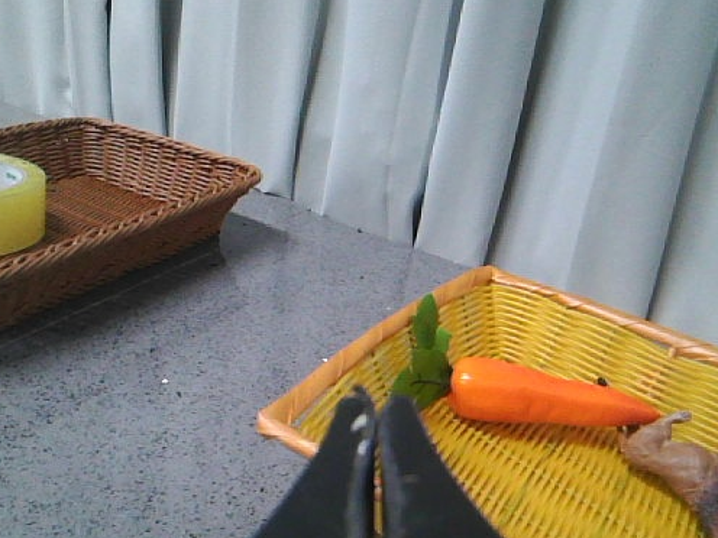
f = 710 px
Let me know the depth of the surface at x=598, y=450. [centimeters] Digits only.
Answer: 47
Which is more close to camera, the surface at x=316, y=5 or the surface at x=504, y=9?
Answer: surface at x=504, y=9
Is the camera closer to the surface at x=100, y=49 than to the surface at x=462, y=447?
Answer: no
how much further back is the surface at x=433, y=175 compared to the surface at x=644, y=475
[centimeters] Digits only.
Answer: 26
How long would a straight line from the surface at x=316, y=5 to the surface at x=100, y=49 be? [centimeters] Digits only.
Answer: 30
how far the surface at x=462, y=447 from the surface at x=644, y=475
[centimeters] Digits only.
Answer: 12
